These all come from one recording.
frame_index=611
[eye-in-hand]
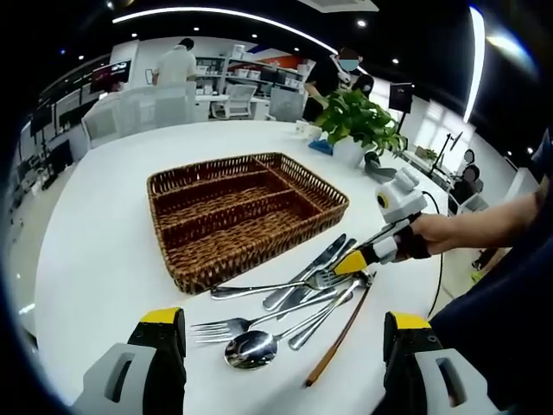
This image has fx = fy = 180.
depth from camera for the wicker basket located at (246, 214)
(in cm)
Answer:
~30.2 centimetres
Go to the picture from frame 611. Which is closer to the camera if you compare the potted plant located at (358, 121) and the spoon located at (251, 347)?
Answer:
The spoon
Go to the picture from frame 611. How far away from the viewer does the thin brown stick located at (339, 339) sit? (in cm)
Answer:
~19.6 centimetres
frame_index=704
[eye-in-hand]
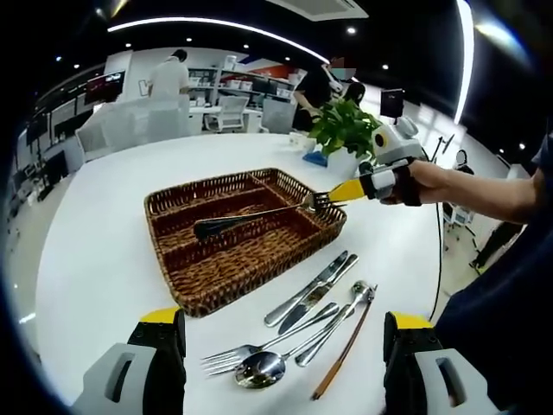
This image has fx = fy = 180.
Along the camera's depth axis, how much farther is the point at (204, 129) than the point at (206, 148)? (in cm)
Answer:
~157.6 centimetres
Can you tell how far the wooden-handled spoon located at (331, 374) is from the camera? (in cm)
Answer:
~16.4 centimetres
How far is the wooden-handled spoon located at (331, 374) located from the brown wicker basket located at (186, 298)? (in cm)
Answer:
~19.3 centimetres
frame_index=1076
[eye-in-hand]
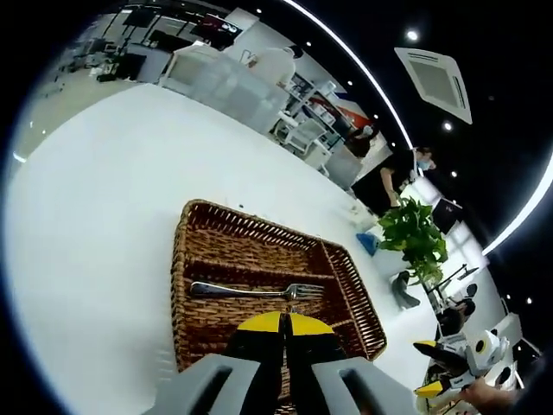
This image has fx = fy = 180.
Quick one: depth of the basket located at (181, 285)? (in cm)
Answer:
~12.7 centimetres
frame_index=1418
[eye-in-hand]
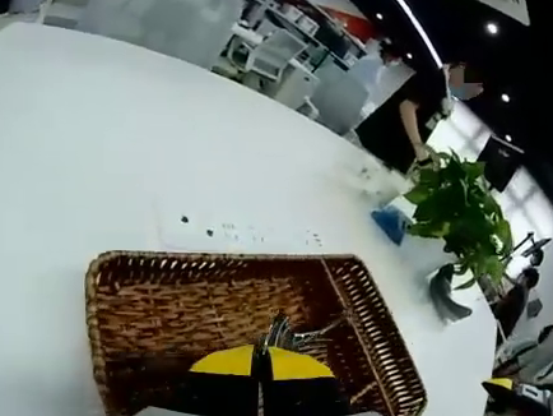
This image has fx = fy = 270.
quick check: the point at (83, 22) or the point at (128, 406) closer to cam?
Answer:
The point at (128, 406)
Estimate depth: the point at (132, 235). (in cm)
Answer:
~23.8 centimetres
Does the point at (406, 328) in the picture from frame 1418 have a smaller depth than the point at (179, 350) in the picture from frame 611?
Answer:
No
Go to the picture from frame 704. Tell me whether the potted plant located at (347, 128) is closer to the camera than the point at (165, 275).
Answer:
No
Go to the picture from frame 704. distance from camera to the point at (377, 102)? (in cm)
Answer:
~386.6 centimetres
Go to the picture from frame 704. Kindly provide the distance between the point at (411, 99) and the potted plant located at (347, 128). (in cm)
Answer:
~514.6 centimetres
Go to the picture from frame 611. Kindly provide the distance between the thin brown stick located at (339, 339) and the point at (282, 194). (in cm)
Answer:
~25.9 centimetres
